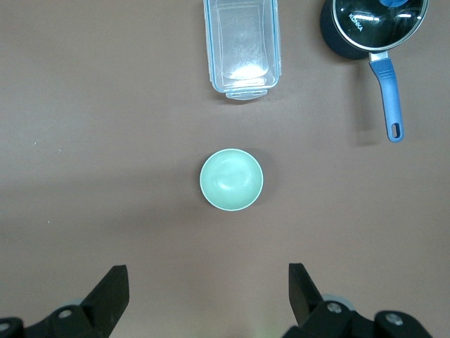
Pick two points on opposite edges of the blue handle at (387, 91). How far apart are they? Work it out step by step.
Physical size ≈ 15.5 cm
Edges: (380, 60), (400, 140)
Size in the image = √((400 - 380)² + (140 - 60)²) = 82 px
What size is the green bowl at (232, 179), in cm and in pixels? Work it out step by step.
Physical size ≈ 13.8 cm
Edges: (203, 193), (260, 165)
Size in the image = √((260 - 203)² + (193 - 165)²) = 64 px
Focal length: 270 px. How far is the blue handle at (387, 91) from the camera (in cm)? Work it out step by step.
Distance = focal length × physical size / size in the image = 270 × 15.5 / 82 = 51.0 cm
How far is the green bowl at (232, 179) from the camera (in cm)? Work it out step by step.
Distance = focal length × physical size / size in the image = 270 × 13.8 / 64 = 58.2 cm
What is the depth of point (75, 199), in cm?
63.6
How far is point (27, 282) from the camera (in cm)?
66.6
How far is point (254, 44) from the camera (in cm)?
53.8
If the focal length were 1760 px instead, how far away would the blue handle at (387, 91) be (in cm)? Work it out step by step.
Distance = focal length × physical size / size in the image = 1760 × 15.5 / 82 = 332.7 cm
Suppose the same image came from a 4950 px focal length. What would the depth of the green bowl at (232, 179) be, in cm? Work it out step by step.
Distance = focal length × physical size / size in the image = 4950 × 13.8 / 64 = 1067.3 cm
